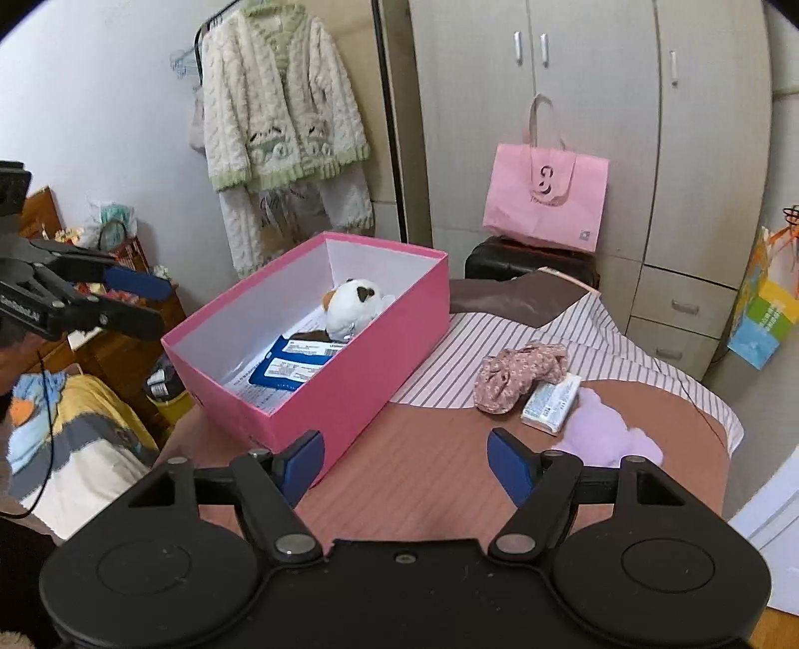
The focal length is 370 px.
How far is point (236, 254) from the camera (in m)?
1.116
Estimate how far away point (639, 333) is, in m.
1.054
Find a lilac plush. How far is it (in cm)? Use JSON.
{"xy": [598, 436], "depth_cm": 29.0}
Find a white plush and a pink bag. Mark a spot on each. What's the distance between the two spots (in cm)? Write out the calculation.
White plush: at (350, 314), depth ≈ 44.1 cm
Pink bag: at (545, 199), depth ≈ 85.2 cm
Difference across the image ≈ 55.0 cm
Depth difference = 85.2 − 44.1 = 41.1 cm
Straight-line distance = √(difference across the image² + depth difference²) = √(55.0² + 41.1²) = 68.7 cm
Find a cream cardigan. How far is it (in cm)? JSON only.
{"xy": [281, 109], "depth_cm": 91.3}
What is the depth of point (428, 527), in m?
0.288
